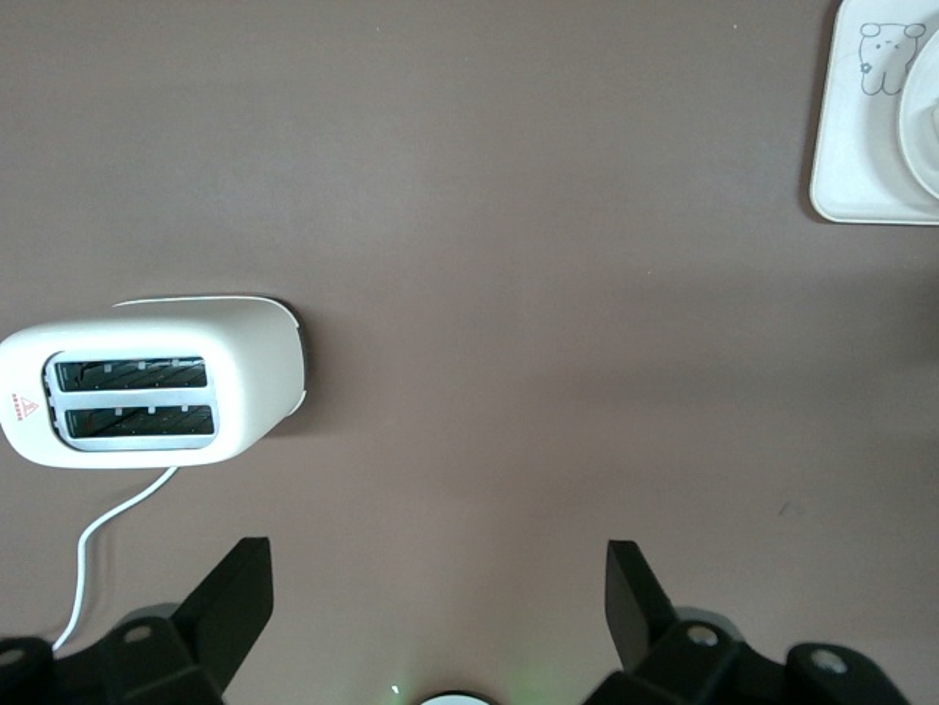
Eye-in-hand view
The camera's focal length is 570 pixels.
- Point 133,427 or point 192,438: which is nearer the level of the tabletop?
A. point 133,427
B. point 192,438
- A
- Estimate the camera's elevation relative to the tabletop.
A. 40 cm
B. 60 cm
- B
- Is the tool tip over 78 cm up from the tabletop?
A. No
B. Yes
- A
